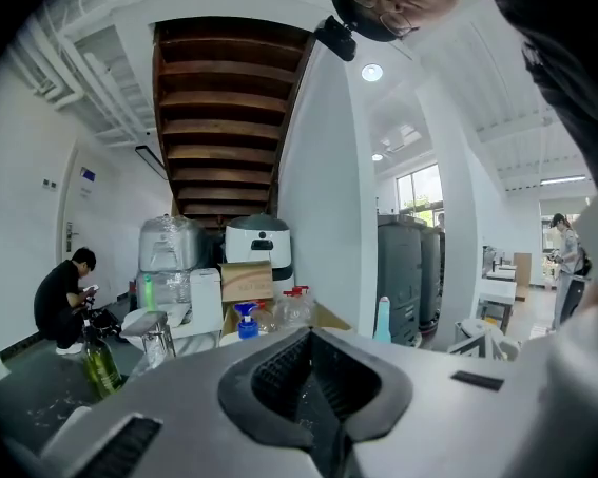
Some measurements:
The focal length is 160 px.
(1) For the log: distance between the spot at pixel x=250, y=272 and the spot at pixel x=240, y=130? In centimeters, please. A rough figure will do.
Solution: About 132 centimeters apart.
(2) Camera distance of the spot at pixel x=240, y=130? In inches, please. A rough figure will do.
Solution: The depth is 52 inches.
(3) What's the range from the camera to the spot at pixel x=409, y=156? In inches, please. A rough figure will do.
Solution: The spot at pixel x=409, y=156 sits about 166 inches away.
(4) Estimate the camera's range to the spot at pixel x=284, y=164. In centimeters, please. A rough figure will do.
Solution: It's about 201 centimeters away.
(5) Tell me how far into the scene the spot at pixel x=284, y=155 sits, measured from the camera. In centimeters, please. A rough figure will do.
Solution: Roughly 200 centimeters.
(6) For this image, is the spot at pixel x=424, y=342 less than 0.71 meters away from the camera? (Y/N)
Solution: N.
